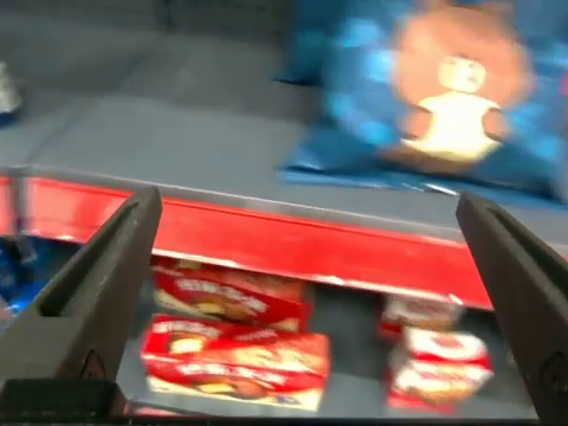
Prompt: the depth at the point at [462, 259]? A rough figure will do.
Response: approximately 0.26 meters

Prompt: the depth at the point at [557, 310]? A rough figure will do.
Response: approximately 0.08 meters

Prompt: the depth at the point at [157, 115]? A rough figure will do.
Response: approximately 0.33 meters

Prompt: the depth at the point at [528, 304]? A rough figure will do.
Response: approximately 0.09 meters

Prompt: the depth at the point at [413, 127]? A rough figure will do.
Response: approximately 0.25 meters

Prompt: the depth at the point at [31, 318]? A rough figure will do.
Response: approximately 0.07 meters

